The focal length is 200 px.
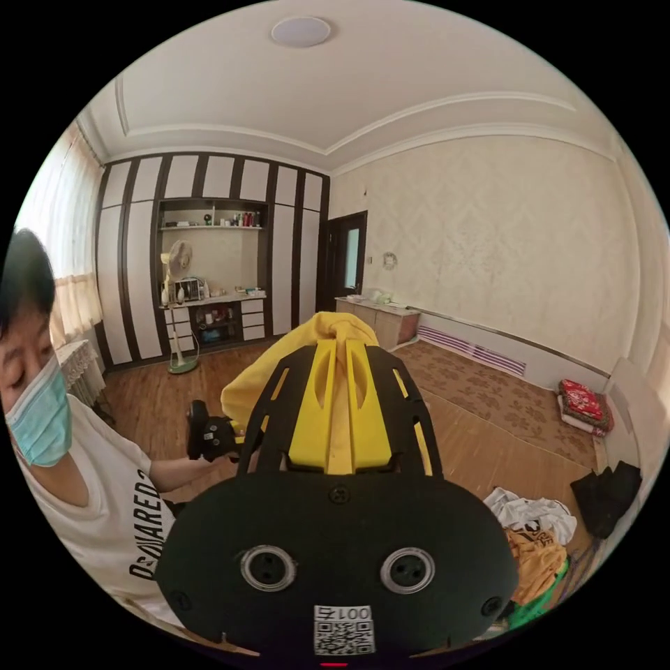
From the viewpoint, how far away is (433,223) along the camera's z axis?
2.104 m

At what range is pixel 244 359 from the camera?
9.584 ft

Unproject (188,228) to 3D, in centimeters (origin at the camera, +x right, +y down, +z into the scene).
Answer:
(-246.0, -186.6, 240.0)

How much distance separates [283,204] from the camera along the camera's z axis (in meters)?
2.927

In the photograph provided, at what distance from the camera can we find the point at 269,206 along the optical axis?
110.67 inches

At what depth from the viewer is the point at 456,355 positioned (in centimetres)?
208.2

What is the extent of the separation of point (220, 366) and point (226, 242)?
2.161 meters

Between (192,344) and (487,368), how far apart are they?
4.153m

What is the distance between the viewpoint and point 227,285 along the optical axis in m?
3.215

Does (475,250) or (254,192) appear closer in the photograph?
(475,250)

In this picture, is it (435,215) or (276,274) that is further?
(276,274)

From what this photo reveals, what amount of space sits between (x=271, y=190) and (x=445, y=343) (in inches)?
142.92

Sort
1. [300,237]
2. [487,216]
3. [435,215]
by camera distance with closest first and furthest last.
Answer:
[487,216] → [435,215] → [300,237]

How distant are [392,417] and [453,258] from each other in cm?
263.0

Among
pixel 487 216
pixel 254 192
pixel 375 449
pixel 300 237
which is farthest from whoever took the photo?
pixel 300 237

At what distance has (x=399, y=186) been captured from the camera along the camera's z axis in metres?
2.300

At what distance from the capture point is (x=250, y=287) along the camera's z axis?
3.468 metres

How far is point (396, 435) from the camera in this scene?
6.5cm

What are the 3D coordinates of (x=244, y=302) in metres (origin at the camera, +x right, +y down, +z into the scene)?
(-1.556, -0.652, 3.116)

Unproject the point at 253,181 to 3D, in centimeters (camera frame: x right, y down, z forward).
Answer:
(-136.1, -263.4, 245.9)

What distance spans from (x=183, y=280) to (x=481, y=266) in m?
4.097

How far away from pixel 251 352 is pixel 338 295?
194.3 centimetres

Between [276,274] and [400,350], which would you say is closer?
[400,350]
